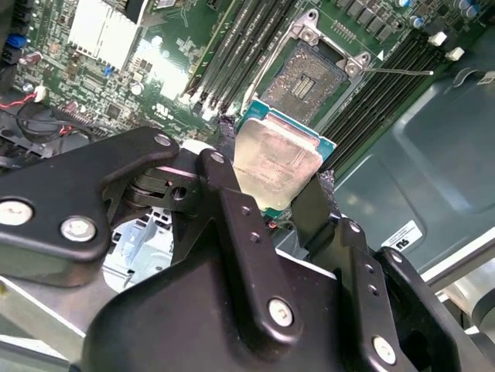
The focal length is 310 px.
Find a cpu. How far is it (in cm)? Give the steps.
Pixel: (280, 151)
Edge pixels: (235, 138), (308, 182)
Apparent size = √((308 − 235)² + (182 − 138)²) = 85 px
Physical size ≈ 4.2 cm
Depth = focal length × physical size / apparent size = 310 × 4.2 / 85 = 15.3 cm
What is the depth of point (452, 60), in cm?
24.1
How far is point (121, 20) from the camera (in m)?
0.23
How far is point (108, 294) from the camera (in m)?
0.06
